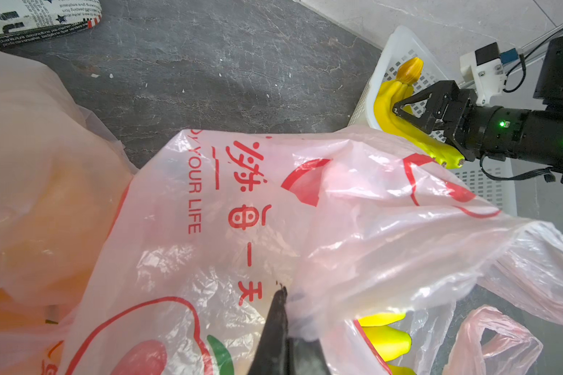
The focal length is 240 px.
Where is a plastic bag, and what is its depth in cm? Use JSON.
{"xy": [35, 179], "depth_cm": 11.4}
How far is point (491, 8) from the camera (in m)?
0.54
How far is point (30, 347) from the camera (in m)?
0.12
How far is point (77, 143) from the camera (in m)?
0.13
